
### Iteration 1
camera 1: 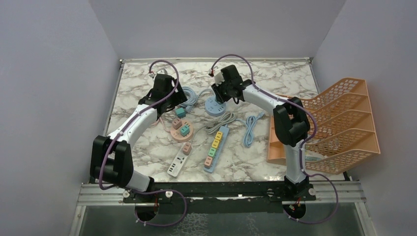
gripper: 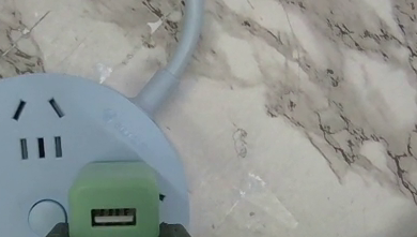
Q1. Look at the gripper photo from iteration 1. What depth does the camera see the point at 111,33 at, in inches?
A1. 7.4 in.

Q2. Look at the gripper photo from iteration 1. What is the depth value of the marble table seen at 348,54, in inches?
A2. 8.0 in.


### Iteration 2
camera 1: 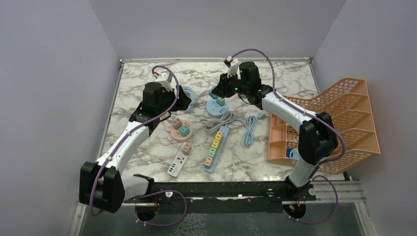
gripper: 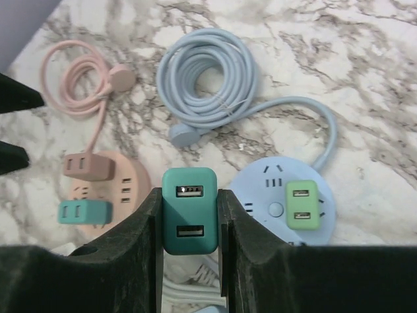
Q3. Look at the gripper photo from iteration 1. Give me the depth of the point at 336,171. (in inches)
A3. 8.1 in.

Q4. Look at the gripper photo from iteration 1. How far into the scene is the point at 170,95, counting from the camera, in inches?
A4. 7.6 in.

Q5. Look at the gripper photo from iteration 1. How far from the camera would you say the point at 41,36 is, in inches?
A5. 7.2 in.

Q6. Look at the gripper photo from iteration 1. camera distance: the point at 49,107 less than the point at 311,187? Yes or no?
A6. Yes.

